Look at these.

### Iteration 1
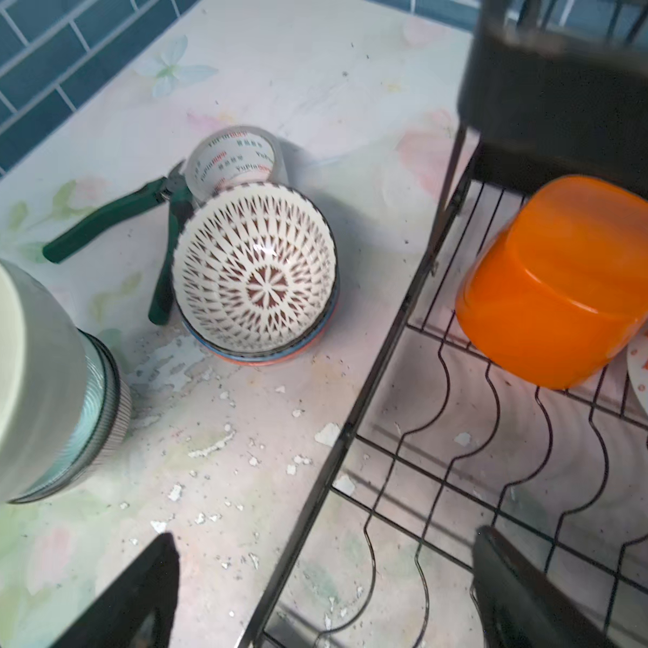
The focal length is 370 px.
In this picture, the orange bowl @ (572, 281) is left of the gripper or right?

right


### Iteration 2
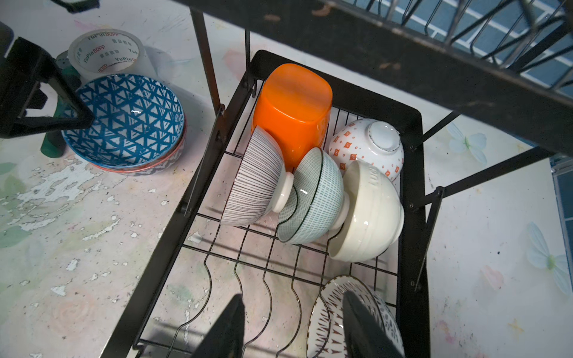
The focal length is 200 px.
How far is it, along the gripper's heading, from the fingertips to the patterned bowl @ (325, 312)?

9.3 cm

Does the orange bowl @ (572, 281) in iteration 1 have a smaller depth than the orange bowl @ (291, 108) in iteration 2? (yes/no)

yes


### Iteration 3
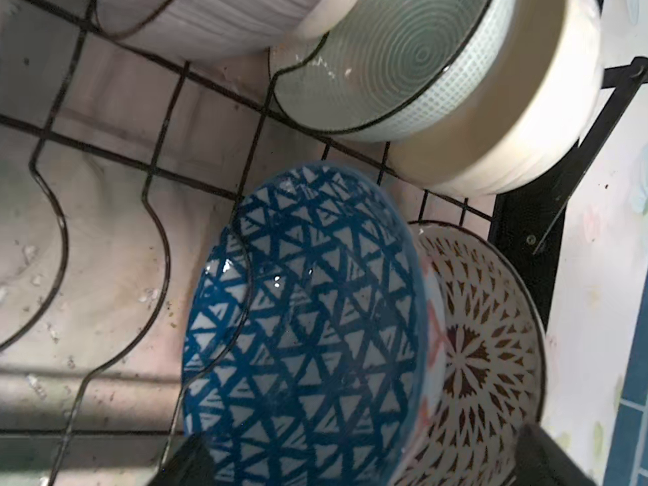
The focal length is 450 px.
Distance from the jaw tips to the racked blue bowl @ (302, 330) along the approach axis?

7.4 cm

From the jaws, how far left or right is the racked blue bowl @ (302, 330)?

left: 2.0 cm

